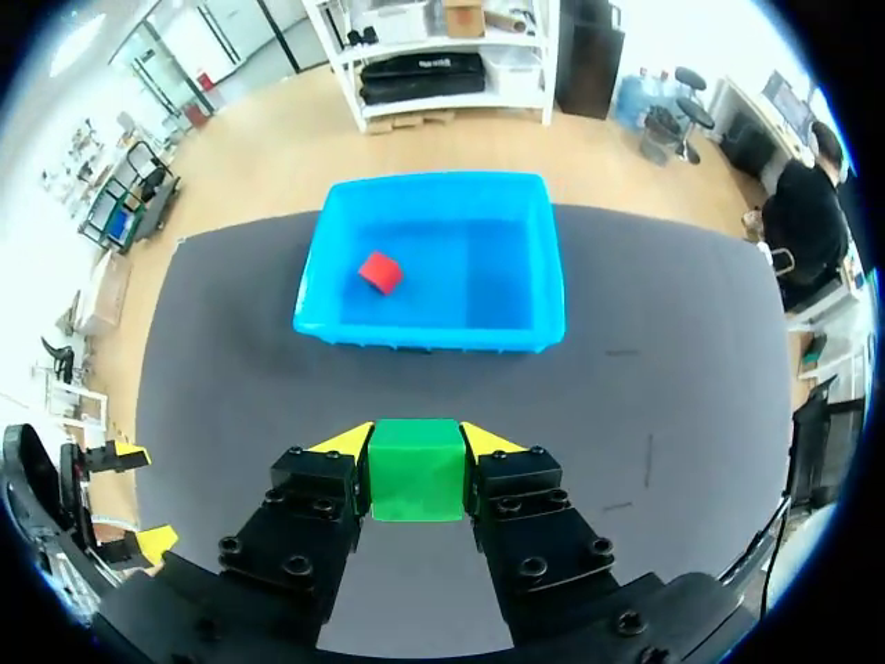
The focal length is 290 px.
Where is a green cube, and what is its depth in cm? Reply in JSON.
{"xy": [416, 477], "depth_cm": 8.9}
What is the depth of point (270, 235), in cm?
38.6
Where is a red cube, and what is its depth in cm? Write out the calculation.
Location: (380, 271)
Edge pixels: (367, 260), (398, 284)
Apparent size = √((398 − 367)² + (284 − 260)²) = 39 px
True size ≈ 4.0 cm
Depth = focal length × true size ÷ apparent size = 290 × 4.0 ÷ 39 = 29.7 cm
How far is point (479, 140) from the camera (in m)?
1.312
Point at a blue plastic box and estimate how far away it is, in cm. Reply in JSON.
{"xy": [430, 334], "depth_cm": 21.9}
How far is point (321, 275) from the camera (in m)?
0.272
